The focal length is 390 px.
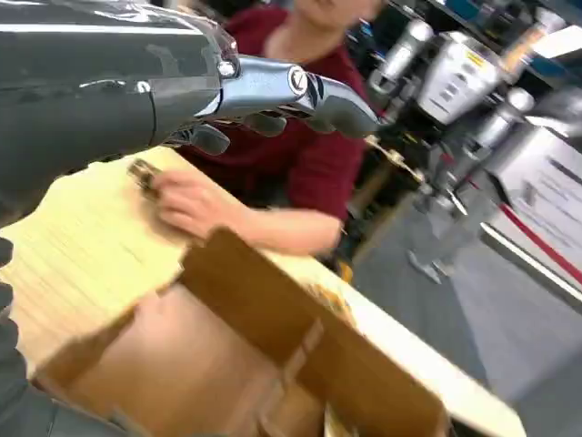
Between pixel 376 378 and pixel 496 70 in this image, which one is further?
pixel 496 70

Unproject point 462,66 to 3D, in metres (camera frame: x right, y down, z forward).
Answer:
(0.759, -0.673, 1.746)

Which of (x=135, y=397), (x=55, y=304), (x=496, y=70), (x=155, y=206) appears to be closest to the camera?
(x=135, y=397)

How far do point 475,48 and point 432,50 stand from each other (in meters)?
0.179

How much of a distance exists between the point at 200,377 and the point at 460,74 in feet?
6.149

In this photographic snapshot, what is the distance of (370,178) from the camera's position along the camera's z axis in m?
2.147

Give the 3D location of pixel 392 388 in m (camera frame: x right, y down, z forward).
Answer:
(0.065, 0.109, 0.250)

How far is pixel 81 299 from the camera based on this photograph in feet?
1.019

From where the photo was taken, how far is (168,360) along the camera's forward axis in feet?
0.774

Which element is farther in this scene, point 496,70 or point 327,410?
point 496,70

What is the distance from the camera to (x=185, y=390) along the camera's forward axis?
22.9 cm

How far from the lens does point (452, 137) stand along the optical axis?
6.384ft

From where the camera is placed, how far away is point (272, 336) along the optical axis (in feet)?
0.883

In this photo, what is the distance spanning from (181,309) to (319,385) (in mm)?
109

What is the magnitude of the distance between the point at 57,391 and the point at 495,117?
206.9 cm

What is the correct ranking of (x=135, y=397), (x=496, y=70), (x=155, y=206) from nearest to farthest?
1. (x=135, y=397)
2. (x=155, y=206)
3. (x=496, y=70)

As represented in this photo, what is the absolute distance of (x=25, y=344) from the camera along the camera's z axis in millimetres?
257

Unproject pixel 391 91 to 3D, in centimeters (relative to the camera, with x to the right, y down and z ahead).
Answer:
(48.3, -61.2, 189.4)

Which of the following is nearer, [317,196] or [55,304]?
[55,304]

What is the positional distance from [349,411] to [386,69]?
6.016 ft

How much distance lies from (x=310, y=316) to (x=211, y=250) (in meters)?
0.080

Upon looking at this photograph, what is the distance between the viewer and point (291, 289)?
0.255 meters

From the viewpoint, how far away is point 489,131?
1876 millimetres
